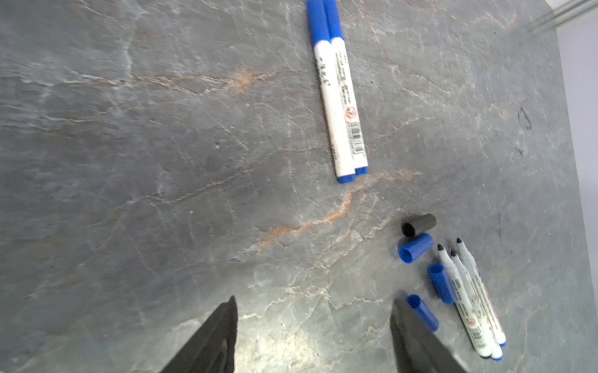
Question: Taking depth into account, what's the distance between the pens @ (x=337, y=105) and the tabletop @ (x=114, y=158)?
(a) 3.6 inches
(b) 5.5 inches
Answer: b

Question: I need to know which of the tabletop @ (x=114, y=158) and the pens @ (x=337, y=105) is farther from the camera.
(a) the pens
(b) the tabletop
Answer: a

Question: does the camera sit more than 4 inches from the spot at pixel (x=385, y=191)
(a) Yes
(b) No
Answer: a

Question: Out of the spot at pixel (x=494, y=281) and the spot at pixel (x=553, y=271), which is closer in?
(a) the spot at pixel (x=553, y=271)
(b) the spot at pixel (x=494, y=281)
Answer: b

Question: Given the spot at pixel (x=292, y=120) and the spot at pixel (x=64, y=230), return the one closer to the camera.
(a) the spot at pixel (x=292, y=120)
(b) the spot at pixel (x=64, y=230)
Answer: b

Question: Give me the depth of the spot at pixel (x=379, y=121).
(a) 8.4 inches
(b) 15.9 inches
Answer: a

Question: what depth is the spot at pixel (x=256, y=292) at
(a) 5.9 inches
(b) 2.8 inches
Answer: a

